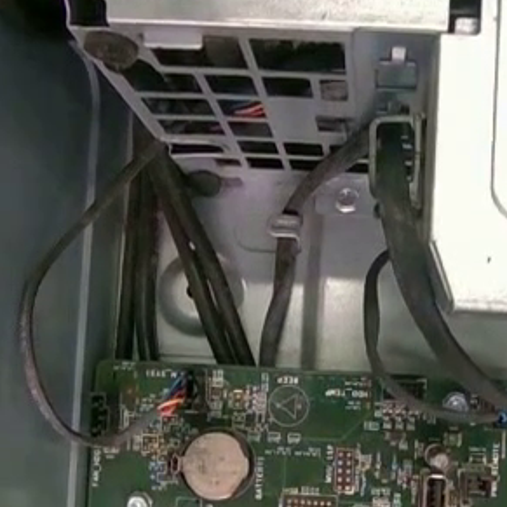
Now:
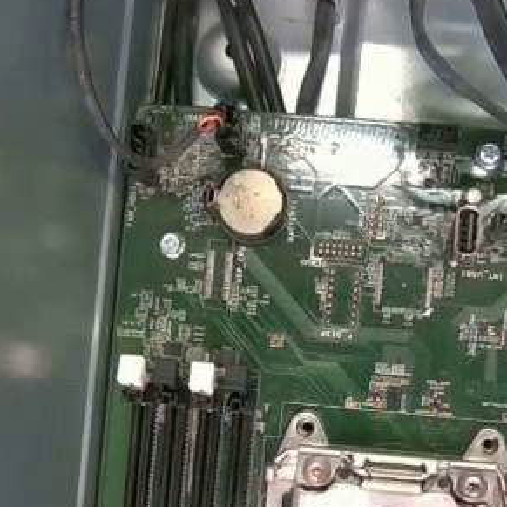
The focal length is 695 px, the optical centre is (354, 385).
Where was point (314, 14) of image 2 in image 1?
[275, 250]
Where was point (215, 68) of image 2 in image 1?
[177, 304]
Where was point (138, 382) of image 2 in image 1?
out of view
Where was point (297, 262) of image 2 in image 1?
out of view
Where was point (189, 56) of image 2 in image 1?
[150, 295]
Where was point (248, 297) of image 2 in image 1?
out of view
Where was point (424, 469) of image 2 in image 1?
out of view
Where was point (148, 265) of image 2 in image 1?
out of view
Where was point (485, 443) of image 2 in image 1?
out of view
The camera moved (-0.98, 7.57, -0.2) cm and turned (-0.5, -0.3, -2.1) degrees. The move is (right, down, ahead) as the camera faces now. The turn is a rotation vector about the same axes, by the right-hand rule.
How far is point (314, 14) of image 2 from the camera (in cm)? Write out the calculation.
Match in image 1: (275, 250)
Lens distortion: small
Corrected for the turn = (275, 250) rotated by (0.5, 0.3, 2.1) degrees = (284, 241)
Shift in y = 241 − 14 = 227 px
Pixels from centre = 241 − 385 = -144 px
Depth = (focal length × move down − pixels from centre × move ahead) / shift = (695 × 7.57 − (-144) × (-0.2)) / 227 = (5261.15 − 28.8) / 227 = 5232.35 / 227 = 23.1 cm
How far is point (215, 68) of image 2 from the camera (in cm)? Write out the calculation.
Match in image 1: (177, 304)
Lens distortion: small
Corrected for the turn = (177, 304) rotated by (0.5, 0.3, 2.1) degrees = (184, 292)
Shift in y = 292 − 68 = 224 px
Pixels from centre = 292 − 385 = -93 px
Depth = (focal length × move down − pixels from centre × move ahead) / shift = (695 × 7.57 − (-93) × (-0.2)) / 224 = (5261.15 − 18.6) / 224 = 5242.55 / 224 = 23.4 cm
